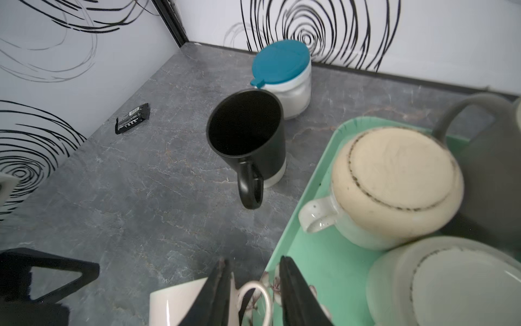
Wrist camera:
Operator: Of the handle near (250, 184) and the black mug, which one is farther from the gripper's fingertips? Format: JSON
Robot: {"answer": "black mug"}
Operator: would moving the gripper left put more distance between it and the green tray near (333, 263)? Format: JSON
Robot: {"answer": true}
